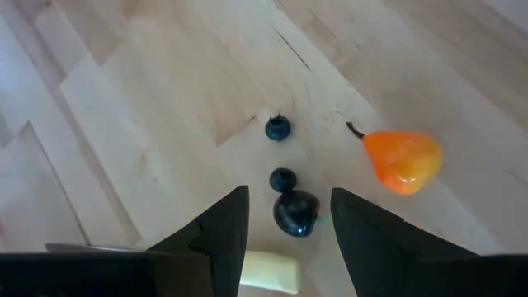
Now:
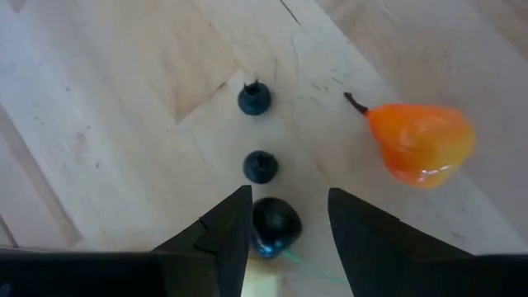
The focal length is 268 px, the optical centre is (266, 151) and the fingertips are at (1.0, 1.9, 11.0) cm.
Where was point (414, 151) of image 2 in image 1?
[396, 166]
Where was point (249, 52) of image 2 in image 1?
[273, 93]
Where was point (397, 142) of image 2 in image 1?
[384, 159]
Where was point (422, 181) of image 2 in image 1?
[403, 188]
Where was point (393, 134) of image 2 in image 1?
[381, 153]
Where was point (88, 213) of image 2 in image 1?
[146, 218]
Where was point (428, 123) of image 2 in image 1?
[405, 145]
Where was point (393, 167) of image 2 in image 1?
[382, 178]
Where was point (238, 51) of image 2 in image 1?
[264, 92]
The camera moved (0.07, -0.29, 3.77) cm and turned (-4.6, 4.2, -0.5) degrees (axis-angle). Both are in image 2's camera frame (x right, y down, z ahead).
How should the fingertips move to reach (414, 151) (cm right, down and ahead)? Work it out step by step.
In image 1: (396, 166)
Lens distortion: small
Without the rotation = (396, 166) rotated by (4.6, -4.2, 0.5) degrees = (372, 145)
Shift in x = 372 - 414 = -42 px
Pixels from centre = 372 - 266 = 106 px
Depth = (focal length · move right - pixels from centre · move ahead) / shift = (268 · 0.07 - 106 · 3.77) / (-42) = (18.76 - 399.62) / (-42) = -380.86 / (-42) = 9.1 cm
Right of the camera = (x - centre x) · depth / focal length = (414 - 266) · 9.1 / 268 = 5.0 cm
Down from the camera = (y - centre y) · depth / focal length = (151 - 151) · 9.1 / 268 = 0.0 cm
Offset = (right, down, depth) - fingertips = (5.0, 0.0, 9.1) - (1.0, 1.9, 11.0) = (4.0, -1.9, -1.9) cm
Between the fingers? no
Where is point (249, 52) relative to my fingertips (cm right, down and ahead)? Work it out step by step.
In image 1: (273, 93)
Lens distortion: small
Without the rotation = (273, 93) rotated by (4.6, -4.2, 0.5) degrees = (254, 70)
Shift in y = 70 - 52 = 18 px
Pixels from centre = 70 - 151 = -81 px
Depth = (focal length · move down - pixels from centre · move ahead) / shift = (268 · (-0.29) - (-81) · 3.77) / 18 = (-77.72 - (-305.37)) / 18 = 227.65 / 18 = 12.6 cm
Right of the camera = (x - centre x) · depth / focal length = (249 - 266) · 12.6 / 268 = -0.8 cm
Down from the camera = (y - centre y) · depth / focal length = (52 - 151) · 12.6 / 268 = -4.7 cm
Offset = (right, down, depth) - fingertips = (-0.8, -4.7, 12.6) - (1.0, 1.9, 11.0) = (-1.8, -6.6, 1.6) cm
Between the fingers? no
